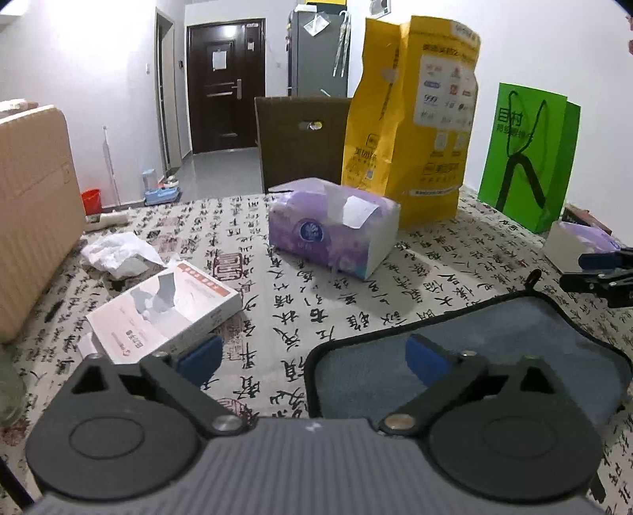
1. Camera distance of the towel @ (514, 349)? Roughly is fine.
21 cm
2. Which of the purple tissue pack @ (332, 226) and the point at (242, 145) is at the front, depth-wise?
The purple tissue pack @ (332, 226)
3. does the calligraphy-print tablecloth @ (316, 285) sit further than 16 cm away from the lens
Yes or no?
Yes
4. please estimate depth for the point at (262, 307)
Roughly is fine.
28 cm
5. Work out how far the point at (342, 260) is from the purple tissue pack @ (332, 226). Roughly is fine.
4 cm
